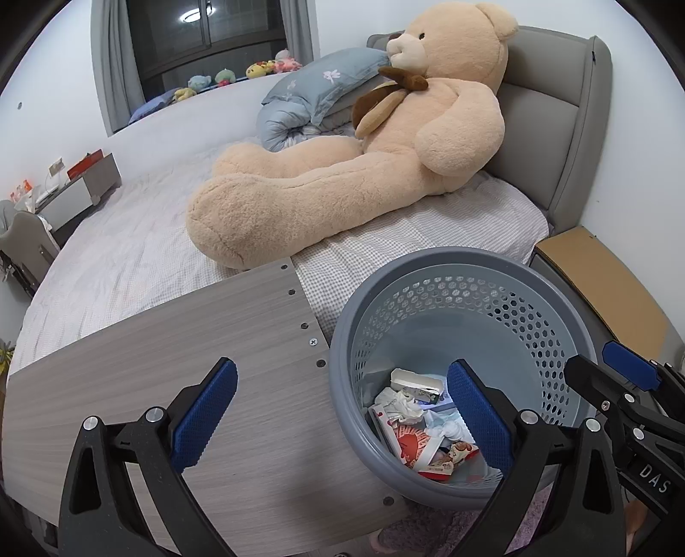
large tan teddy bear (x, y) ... <364, 163>
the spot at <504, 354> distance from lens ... 12 inches
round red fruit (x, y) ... not in this picture
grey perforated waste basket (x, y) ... <462, 274>
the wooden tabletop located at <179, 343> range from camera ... 10 inches
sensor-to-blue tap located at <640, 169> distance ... not in frame
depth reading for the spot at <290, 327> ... 10 inches
